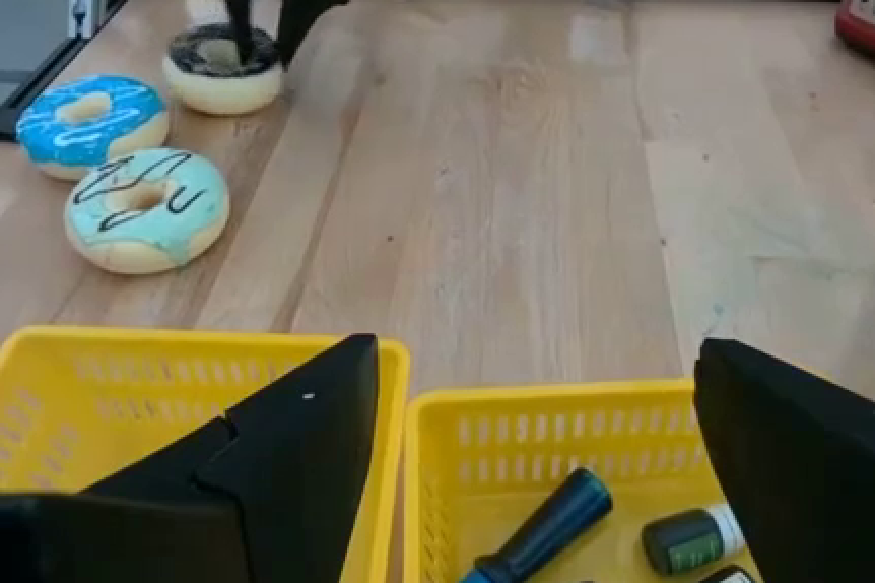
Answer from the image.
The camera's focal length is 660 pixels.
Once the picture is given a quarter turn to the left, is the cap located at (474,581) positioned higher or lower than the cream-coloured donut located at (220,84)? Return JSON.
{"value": "higher"}
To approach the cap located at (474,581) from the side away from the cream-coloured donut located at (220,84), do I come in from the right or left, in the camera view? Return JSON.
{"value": "right"}
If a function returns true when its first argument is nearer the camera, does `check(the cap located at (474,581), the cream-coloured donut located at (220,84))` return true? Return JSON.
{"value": "yes"}
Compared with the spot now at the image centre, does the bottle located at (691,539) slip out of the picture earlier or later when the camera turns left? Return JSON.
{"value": "earlier"}
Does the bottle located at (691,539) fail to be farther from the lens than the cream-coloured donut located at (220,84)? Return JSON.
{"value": "yes"}
